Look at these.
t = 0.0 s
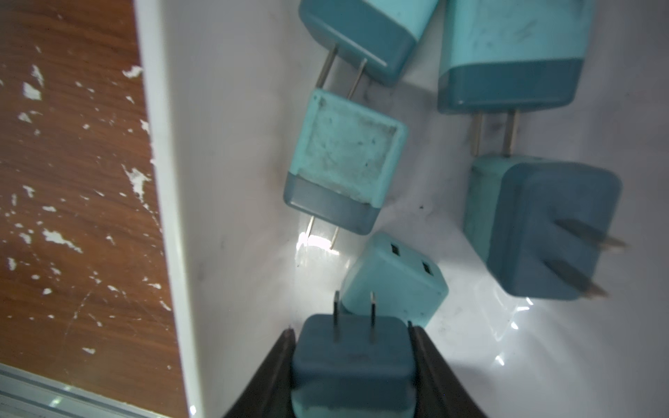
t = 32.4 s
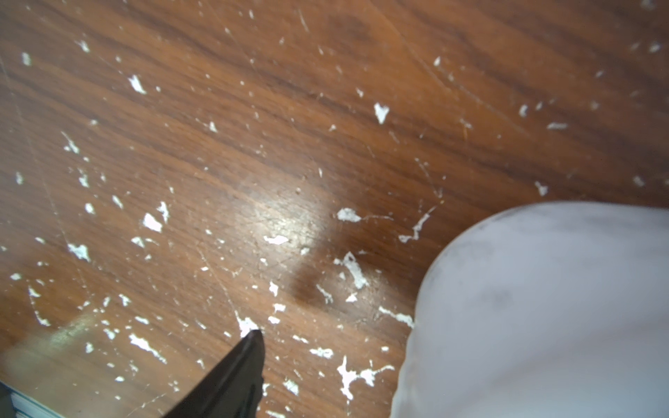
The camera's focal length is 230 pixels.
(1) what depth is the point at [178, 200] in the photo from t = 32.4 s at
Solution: 0.107 m
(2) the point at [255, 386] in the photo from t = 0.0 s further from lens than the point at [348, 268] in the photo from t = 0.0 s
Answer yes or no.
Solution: no
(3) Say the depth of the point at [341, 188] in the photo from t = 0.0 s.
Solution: 0.096 m
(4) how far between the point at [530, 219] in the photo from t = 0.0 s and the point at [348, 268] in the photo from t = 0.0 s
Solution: 0.089 m
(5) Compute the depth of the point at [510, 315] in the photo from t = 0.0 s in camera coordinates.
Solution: 0.134 m
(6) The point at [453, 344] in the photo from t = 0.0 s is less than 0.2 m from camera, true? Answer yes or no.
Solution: yes
